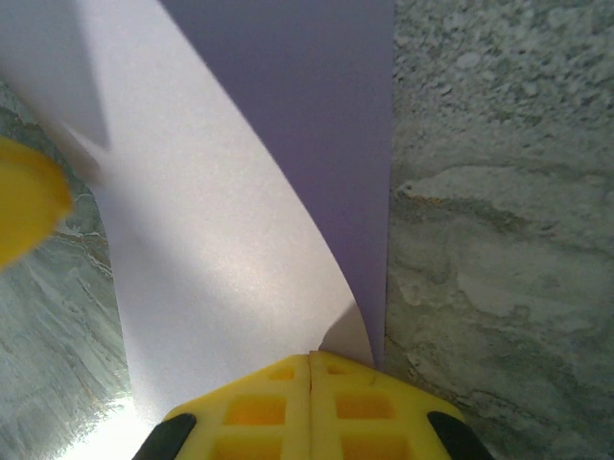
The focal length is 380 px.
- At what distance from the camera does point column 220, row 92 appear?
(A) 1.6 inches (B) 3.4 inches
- (B) 3.4 inches
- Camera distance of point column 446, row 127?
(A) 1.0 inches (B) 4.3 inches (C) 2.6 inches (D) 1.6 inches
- (C) 2.6 inches
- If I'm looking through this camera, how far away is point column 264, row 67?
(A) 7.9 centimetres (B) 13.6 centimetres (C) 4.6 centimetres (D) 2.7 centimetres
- (A) 7.9 centimetres
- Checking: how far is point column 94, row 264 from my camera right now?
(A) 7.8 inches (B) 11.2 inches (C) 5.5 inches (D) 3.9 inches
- (C) 5.5 inches
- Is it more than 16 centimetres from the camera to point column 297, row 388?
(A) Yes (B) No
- (B) No
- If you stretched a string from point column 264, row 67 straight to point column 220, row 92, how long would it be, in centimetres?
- 1.4 centimetres
